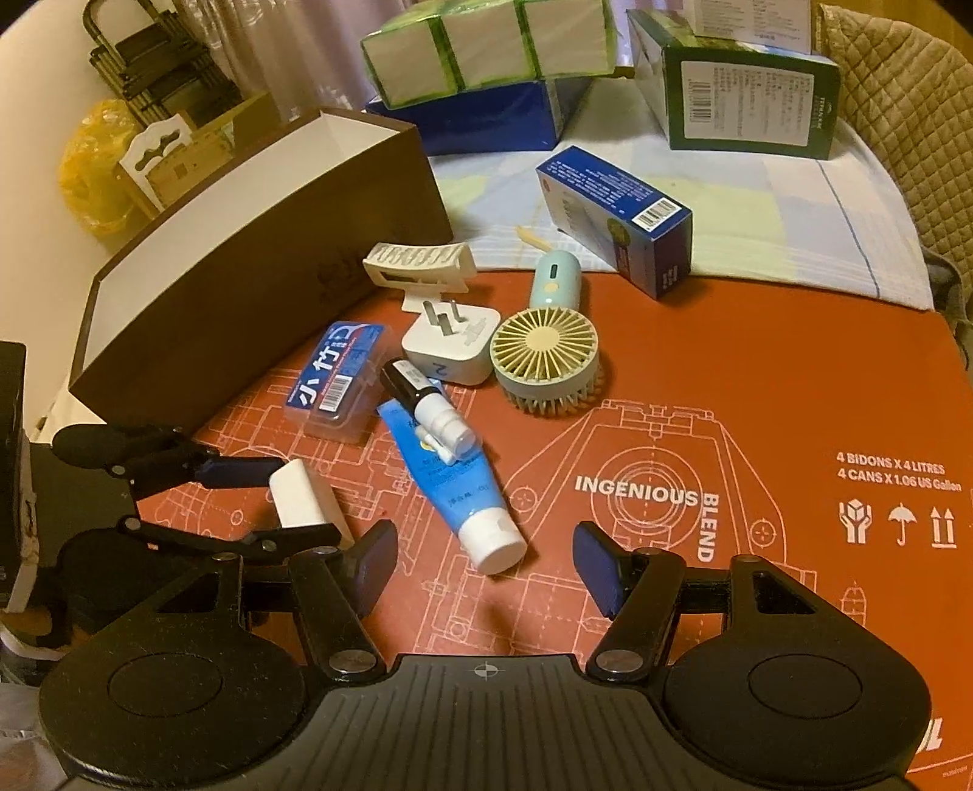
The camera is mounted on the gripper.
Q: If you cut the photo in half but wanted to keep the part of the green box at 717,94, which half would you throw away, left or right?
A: Left
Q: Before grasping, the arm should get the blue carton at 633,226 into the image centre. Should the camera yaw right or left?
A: Right
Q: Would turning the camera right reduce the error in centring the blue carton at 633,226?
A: Yes
